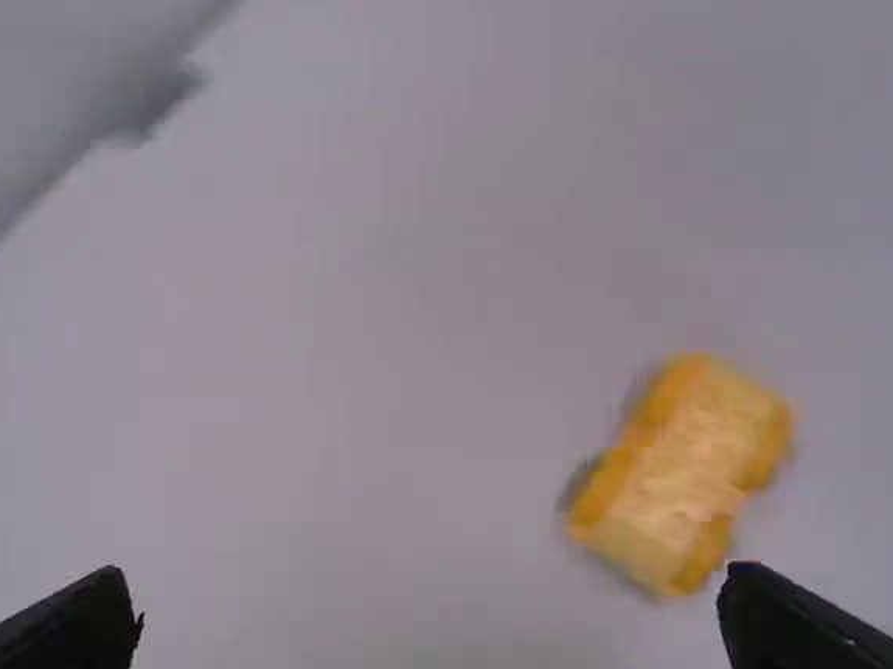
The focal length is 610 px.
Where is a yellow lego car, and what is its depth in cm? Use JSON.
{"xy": [708, 433], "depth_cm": 23.2}
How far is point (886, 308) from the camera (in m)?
0.267
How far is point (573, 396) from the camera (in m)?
0.279
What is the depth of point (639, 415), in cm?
25.3
